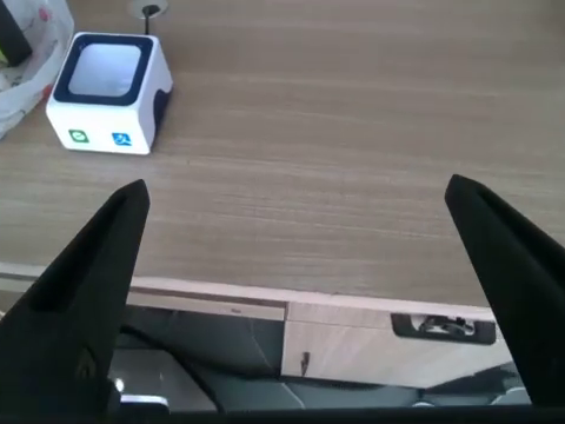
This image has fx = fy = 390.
What's the depth to the spot at pixel 263,151? Tell me briefly. Answer: Estimated at 40.5 cm.
Straight-line distance, the spot at pixel 206,75 to the spot at pixel 256,253? Tell me briefly. Answer: Roughly 23.7 cm in a straight line.
The spot at pixel 531,30 vs the spot at pixel 206,75, which is nearer the lens? Answer in a sentence. Answer: The spot at pixel 206,75 is nearer.
Give the depth of the spot at pixel 201,170 relative to the camera. Answer in a sentence. Answer: It's 38.6 cm away.
Distance, the spot at pixel 316,25 to the spot at pixel 530,170? Tell me briefly. Answer: Approximately 32.0 cm.
Between the spot at pixel 263,151 and the spot at pixel 201,170, what's the distance? Tell me briefly. Answer: About 6.7 cm apart.
